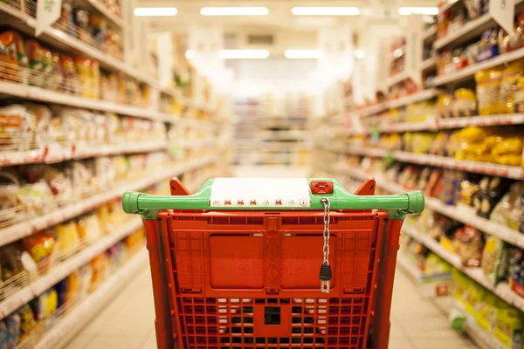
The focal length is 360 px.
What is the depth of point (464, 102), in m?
2.61
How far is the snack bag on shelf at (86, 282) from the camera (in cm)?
264.6
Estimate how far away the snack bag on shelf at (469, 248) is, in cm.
248.2
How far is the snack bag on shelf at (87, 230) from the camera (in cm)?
273.6
